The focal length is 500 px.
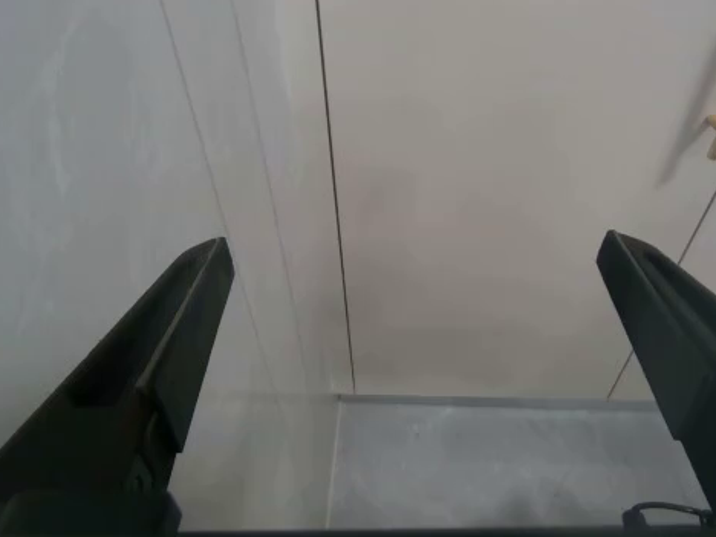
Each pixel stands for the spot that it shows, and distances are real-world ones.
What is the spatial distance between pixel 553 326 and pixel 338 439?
0.377m

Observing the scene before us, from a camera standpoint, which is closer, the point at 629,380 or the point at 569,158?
the point at 569,158

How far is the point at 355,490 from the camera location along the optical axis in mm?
720

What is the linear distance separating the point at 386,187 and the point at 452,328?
0.221m

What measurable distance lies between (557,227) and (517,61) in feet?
0.562

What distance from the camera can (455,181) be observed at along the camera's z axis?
1.415 ft

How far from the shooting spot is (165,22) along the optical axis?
0.641 ft

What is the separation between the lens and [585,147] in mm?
411

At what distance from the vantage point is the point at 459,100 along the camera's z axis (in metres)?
0.380

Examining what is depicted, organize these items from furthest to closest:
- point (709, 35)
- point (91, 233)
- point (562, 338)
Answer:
point (562, 338)
point (709, 35)
point (91, 233)

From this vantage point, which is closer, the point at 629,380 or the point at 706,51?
the point at 706,51

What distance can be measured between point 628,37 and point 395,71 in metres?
0.169

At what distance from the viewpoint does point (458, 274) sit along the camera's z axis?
0.514 metres

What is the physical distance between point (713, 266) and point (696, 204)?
0.340 feet

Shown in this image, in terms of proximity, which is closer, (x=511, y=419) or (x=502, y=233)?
(x=502, y=233)

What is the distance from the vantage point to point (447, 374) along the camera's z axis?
663 millimetres

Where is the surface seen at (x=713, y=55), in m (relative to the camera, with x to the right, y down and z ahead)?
(0.264, -0.158, 0.357)

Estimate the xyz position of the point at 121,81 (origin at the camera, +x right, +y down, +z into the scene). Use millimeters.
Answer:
(-79, -62, 170)

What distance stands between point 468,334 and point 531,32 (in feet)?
1.141

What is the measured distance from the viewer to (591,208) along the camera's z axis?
17.93 inches

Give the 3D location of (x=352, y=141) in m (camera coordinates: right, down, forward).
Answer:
(-0.004, -0.102, 0.404)

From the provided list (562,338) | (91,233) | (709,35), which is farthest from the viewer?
(562,338)

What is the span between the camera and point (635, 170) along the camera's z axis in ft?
1.403
